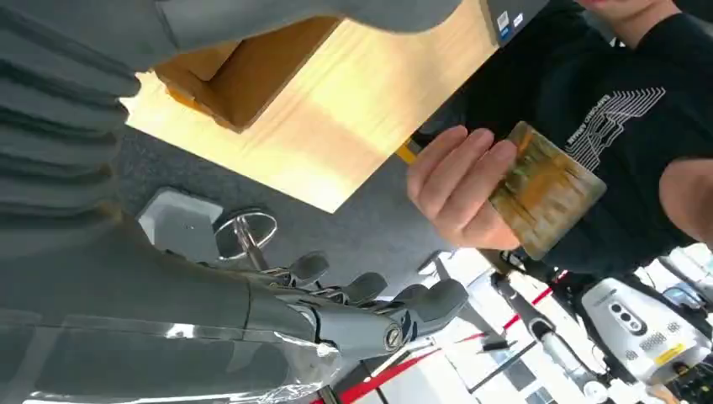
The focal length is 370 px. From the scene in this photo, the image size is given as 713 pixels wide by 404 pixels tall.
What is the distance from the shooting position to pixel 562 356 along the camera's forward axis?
1.512m

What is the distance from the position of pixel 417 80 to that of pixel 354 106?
0.336ft

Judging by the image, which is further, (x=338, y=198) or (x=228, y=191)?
(x=228, y=191)

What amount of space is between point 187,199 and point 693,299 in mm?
1928

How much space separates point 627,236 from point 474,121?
14.88 inches

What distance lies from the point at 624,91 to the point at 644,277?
1222 millimetres

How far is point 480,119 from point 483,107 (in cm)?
2.7

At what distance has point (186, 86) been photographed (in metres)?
0.227

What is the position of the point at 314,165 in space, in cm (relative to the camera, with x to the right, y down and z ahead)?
(-6.0, -5.4, 50.5)

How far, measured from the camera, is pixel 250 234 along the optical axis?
1.685 m

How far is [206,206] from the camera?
1443 millimetres

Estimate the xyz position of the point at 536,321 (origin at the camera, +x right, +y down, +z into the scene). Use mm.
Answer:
(787, 515, 1584)

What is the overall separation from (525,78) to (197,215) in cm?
123.8

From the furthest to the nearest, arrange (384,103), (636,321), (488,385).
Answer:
(488,385), (636,321), (384,103)

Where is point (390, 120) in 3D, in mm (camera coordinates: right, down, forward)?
(48, -121, 527)

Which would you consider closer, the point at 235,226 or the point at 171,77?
the point at 171,77

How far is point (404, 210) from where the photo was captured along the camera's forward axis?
247.4 centimetres

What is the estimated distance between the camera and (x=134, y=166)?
46.11 inches

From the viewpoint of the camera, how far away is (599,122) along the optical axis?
0.598 meters

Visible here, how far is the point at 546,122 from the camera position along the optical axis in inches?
25.67

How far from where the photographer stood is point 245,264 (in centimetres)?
190.3

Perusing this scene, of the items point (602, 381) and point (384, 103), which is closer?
point (384, 103)

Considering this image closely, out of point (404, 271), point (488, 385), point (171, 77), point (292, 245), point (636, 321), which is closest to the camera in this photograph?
point (171, 77)
